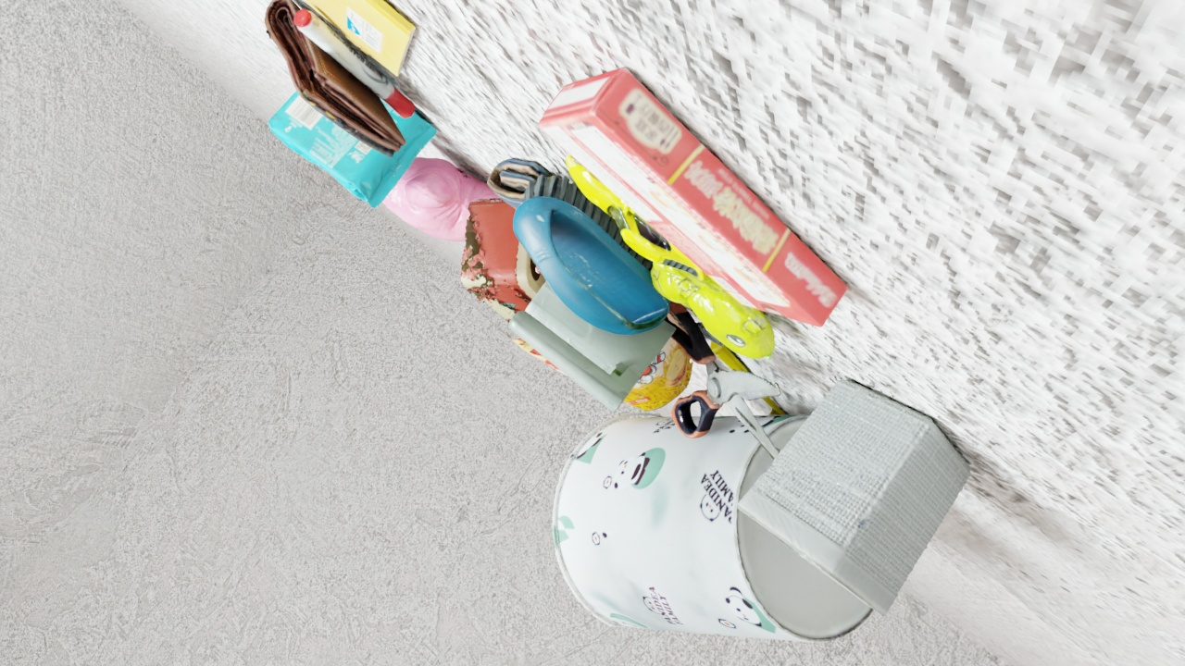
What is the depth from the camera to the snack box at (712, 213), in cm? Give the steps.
Edges: (566, 84), (826, 320)
Actual span parallel to the image plane ~ 16.6 cm
Span in the image = sqrt((826 - 566)**2 + (320 - 84)**2) = 351 px
Focal length ~ 850 px
Distance from the camera = focal length * actual span / span in the image = 850 * 16.6 / 351 = 40.2 cm
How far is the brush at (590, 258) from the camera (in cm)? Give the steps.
Edges: (516, 207), (657, 326)
Actual span parallel to the image plane ~ 12.9 cm
Span in the image = sqrt((657 - 516)**2 + (326 - 207)**2) = 185 px
Distance from the camera = focal length * actual span / span in the image = 850 * 12.9 / 185 = 59.3 cm
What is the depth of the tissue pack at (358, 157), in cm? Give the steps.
Edges: (292, 93), (403, 174)
Actual span parallel to the image plane ~ 12.3 cm
Span in the image = sqrt((403 - 292)**2 + (174 - 93)**2) = 137 px
Distance from the camera = focal length * actual span / span in the image = 850 * 12.3 / 137 = 76.3 cm
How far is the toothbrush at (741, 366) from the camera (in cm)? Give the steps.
Edges: (714, 342), (782, 415)
Actual span parallel to the image plane ~ 9.8 cm
Span in the image = sqrt((782 - 714)**2 + (415 - 342)**2) = 100 px
Distance from the camera = focal length * actual span / span in the image = 850 * 9.8 / 100 = 83.3 cm
